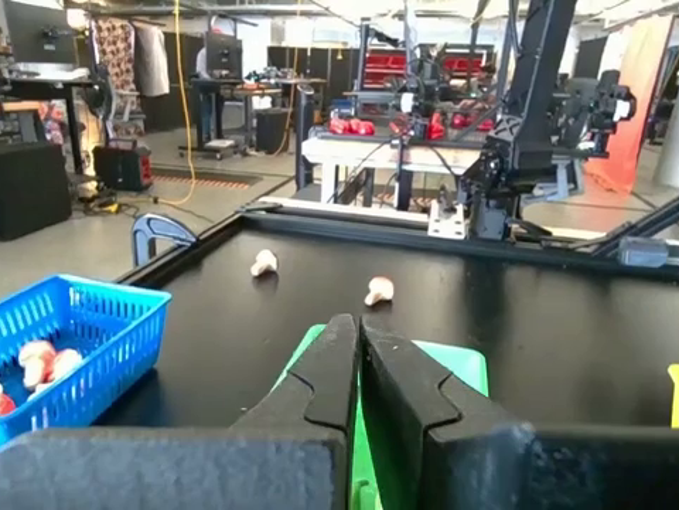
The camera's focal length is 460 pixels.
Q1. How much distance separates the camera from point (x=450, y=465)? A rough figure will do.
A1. 52 millimetres

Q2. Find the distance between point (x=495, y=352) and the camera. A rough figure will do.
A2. 400 millimetres

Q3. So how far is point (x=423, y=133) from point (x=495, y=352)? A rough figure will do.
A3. 1364 millimetres

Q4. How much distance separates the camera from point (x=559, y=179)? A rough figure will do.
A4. 635 millimetres

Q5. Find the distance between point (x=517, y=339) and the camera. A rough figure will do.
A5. 423 millimetres

